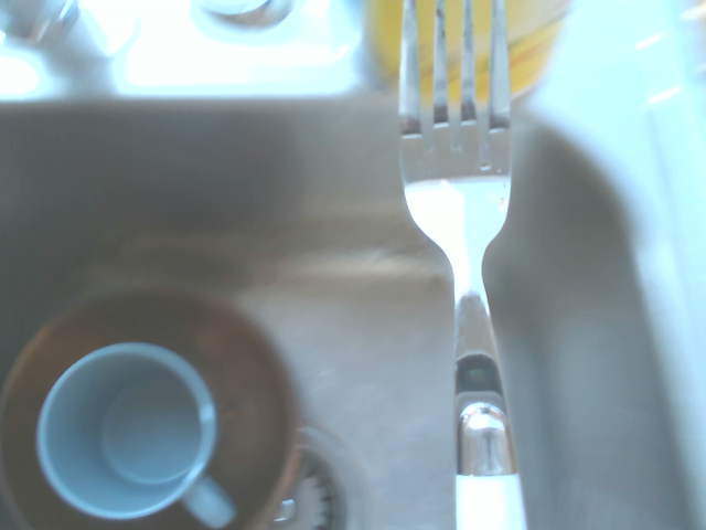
Relative to the camera, the point at 118,506 sits at a depth of 14.1 in.
The point at 344,491 lies at roughly 17.0 in from the camera.
In camera coordinates, the point at 180,496 has a depth of 13.6 in.
The scene depth at the point at 332,445 is 17.3 in.
The scene depth at the point at 233,445 is 16.6 in.
The camera's distance to the point at 178,321 comes out to 16.8 in.
